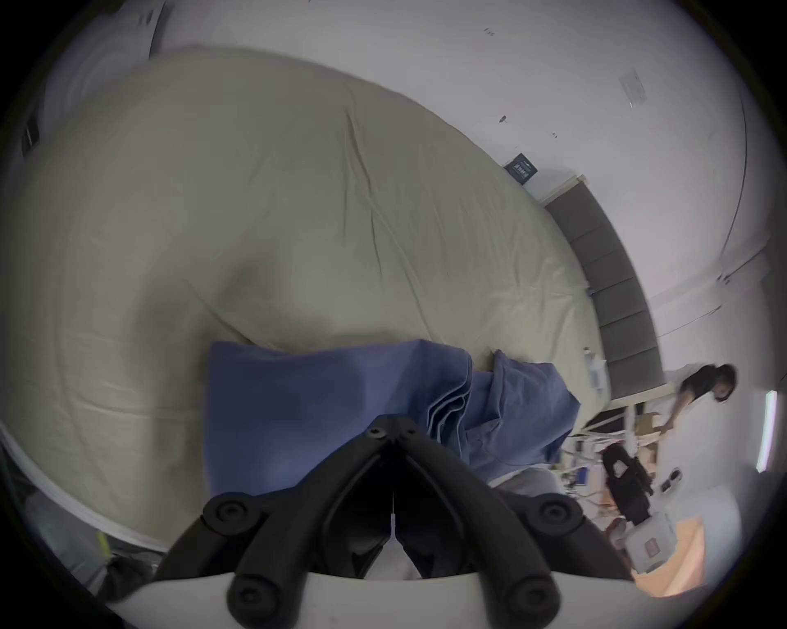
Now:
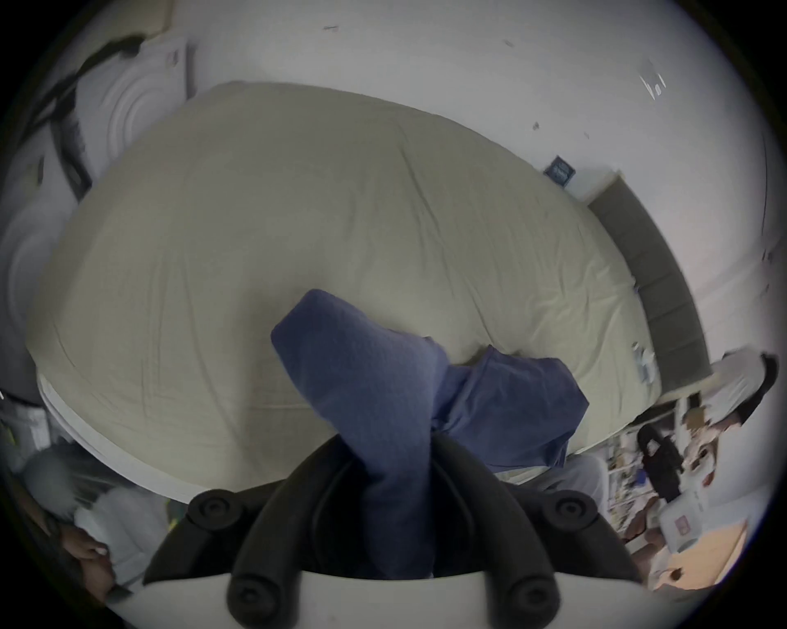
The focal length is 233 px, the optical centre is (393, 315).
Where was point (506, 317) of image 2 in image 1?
[453, 305]
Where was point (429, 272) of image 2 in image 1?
[355, 233]
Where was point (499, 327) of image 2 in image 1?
[444, 316]
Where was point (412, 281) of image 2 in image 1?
[330, 241]
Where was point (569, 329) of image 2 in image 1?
[524, 327]
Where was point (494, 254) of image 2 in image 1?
[444, 228]
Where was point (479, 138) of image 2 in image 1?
[443, 118]
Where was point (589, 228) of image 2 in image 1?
[544, 228]
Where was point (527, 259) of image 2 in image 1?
[482, 241]
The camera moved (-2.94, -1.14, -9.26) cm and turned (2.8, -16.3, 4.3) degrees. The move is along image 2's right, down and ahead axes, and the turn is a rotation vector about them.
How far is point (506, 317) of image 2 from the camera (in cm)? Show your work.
Match in image 1: (453, 305)
Lens distortion: too large to triangulate
Depth ≈ 33.7 cm
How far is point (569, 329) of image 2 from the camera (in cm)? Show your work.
Match in image 1: (524, 327)
Lens distortion: too large to triangulate
Depth ≈ 38.2 cm
